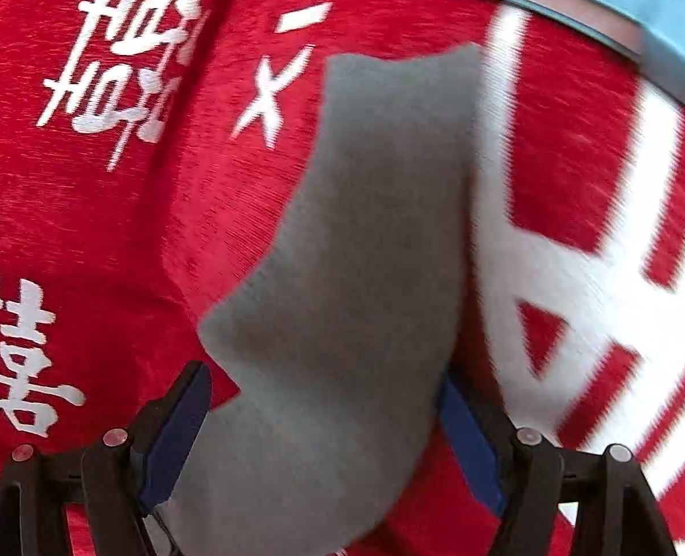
Input: Say which is nearer to the lens: the spot at pixel [618, 392] or the spot at pixel [367, 37].
Output: the spot at pixel [618, 392]
Input: How far back is the spot at pixel [584, 255] relative to the spot at pixel [524, 505], as seen by the camera?
Output: 0.036 meters
Input: What distance separates the spot at pixel [560, 158] from the spot at pixel [618, 392]?
Output: 0.074 meters
Input: How far apart, point to point, are the spot at pixel [584, 255] and the spot at pixel [77, 139]?
Output: 0.337 meters
Input: Judge whether the spot at pixel [560, 158] lies more than 0.2 meters away from the camera. Write 1 for yes and 0 for no.
Output: 0
Input: which is nearer, the spot at pixel [477, 282] or the spot at pixel [77, 139]
Output: the spot at pixel [477, 282]
